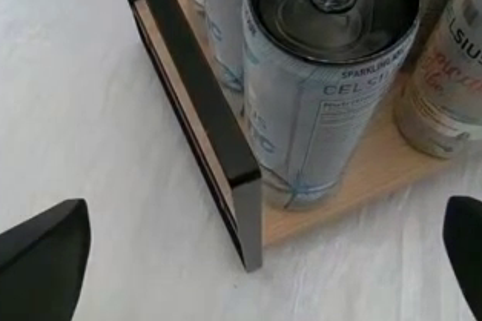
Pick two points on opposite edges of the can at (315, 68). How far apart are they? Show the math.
Real size ≈ 5.0 cm
Edges: (246, 68), (398, 68)
Apparent size = 398 − 246 = 152 px
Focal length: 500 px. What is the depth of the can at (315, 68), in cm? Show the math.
Depth = focal length × real size / apparent size = 500 × 5.0 / 152 = 16.4 cm
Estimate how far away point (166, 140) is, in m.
0.362
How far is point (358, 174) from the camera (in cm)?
29.6
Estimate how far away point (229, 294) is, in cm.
31.6
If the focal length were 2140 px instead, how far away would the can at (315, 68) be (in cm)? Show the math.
Depth = focal length × real size / apparent size = 2140 × 5.0 / 152 = 70.4 cm
